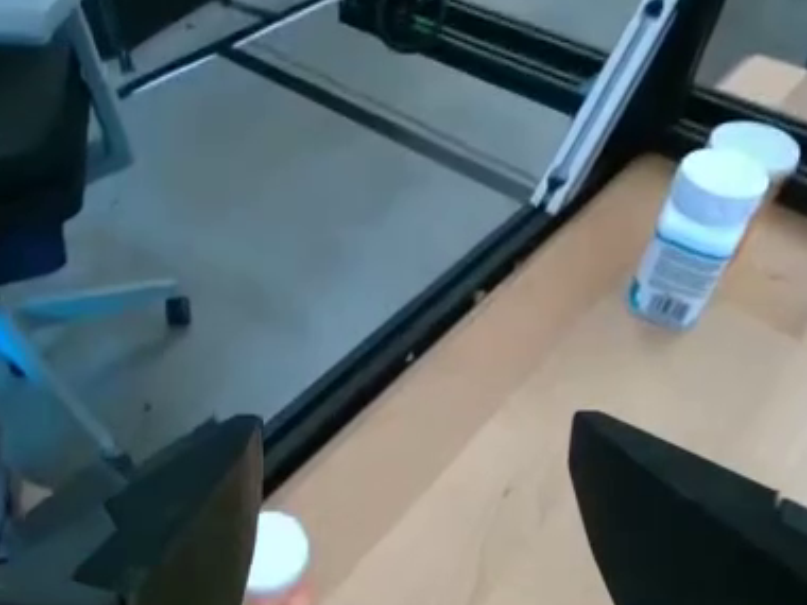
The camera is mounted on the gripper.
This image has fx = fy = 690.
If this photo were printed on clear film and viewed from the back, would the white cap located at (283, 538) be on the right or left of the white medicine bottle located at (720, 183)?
right
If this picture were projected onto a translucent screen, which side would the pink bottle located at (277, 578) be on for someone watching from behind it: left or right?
right
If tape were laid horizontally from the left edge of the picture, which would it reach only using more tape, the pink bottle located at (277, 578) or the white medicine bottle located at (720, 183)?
the white medicine bottle
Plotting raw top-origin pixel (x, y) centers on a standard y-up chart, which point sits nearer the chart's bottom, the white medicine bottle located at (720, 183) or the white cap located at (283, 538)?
the white medicine bottle
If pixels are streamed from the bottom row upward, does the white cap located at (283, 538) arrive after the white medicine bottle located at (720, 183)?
no
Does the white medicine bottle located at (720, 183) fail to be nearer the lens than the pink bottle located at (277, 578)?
yes
